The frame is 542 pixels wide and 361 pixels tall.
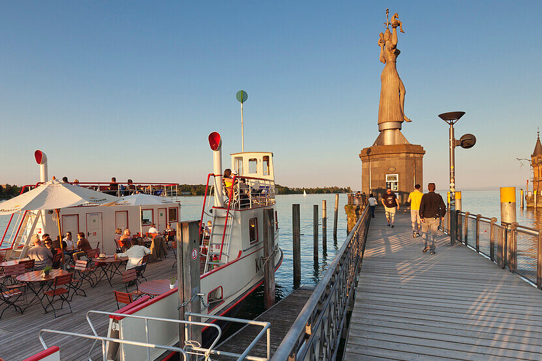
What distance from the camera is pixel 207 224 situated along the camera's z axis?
11.8m

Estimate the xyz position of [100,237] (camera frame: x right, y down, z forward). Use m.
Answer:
(-8.01, 2.72, 14.24)

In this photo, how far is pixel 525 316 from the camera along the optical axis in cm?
538

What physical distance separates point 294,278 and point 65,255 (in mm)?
9785

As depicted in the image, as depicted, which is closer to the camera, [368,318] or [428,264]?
[368,318]

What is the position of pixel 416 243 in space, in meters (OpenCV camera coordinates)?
(4.90, 2.21, 11.49)

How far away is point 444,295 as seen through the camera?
6255 millimetres

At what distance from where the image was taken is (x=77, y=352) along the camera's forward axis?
5.27 meters

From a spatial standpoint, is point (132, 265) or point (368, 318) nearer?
point (368, 318)

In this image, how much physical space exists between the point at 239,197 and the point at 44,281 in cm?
564

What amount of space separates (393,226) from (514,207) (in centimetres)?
695

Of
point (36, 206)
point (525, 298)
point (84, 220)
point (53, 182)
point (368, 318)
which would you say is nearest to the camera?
point (368, 318)

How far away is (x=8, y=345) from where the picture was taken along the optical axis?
209 inches

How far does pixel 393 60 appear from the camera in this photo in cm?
2968

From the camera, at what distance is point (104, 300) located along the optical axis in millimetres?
7744

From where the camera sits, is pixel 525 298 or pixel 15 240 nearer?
pixel 525 298

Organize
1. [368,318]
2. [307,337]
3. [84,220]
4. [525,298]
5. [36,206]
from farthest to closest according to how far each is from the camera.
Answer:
[84,220] > [36,206] > [525,298] > [368,318] > [307,337]

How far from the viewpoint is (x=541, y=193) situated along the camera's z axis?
73.7 meters

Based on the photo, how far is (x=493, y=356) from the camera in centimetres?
415

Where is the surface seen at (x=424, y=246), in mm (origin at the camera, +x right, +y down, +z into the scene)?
(4896, 2179, 10903)

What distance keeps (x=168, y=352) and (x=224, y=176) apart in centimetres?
598

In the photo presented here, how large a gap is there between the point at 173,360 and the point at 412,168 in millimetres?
24290

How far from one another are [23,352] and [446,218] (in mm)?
15162
